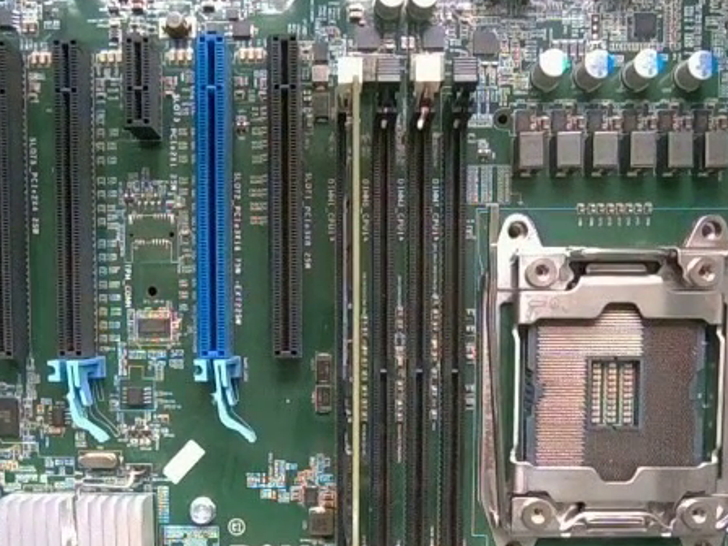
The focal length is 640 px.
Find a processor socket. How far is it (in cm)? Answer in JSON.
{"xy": [613, 441], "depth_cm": 18.5}
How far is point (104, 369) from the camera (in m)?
0.190
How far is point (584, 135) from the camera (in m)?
0.181
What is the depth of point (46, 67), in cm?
18.6
